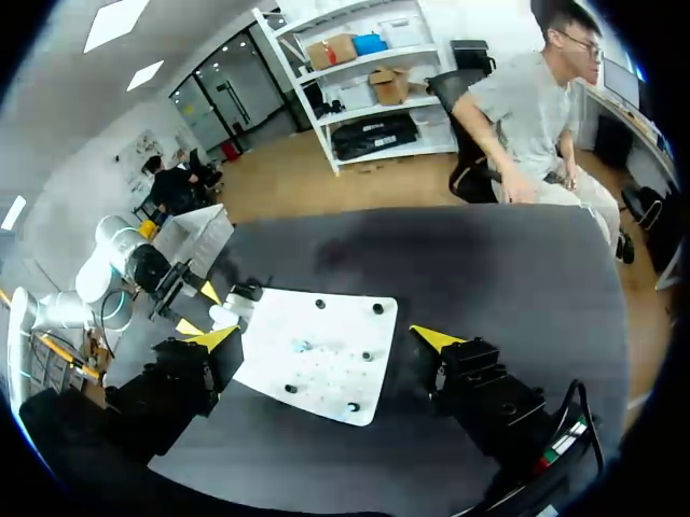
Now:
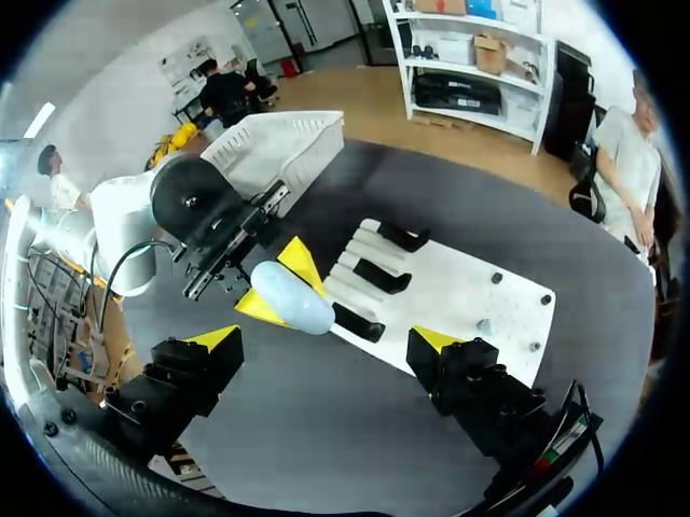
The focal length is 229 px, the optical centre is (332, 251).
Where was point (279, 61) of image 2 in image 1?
[220, 146]
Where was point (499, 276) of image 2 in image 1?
[320, 301]
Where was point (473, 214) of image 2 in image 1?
[312, 256]
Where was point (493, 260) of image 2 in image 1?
[320, 288]
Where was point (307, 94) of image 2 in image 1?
[248, 174]
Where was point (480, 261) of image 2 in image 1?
[309, 293]
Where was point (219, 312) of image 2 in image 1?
hidden
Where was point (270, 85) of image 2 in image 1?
[214, 172]
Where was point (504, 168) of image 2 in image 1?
[432, 189]
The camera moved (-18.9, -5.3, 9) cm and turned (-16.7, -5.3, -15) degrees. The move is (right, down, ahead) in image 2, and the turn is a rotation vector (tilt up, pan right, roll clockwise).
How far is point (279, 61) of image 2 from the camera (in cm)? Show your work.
In image 1: (220, 146)
Lens distortion: too large to triangulate
Estimated depth ≈ 321.4 cm
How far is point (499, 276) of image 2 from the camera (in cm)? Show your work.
In image 1: (320, 301)
Lens distortion: too large to triangulate
Estimated depth ≈ 21.4 cm
